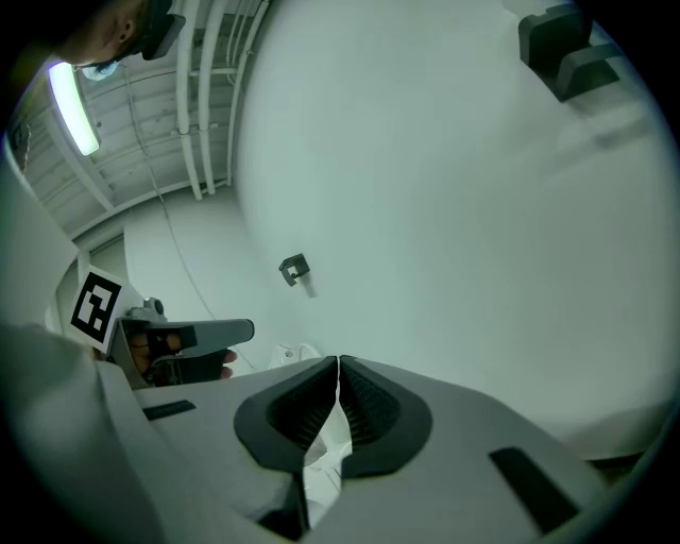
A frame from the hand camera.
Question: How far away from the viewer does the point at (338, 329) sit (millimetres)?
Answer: 799 mm.

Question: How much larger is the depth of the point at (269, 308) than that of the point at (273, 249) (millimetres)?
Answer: 516 mm.

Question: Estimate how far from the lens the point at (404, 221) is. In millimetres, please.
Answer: 343 mm.

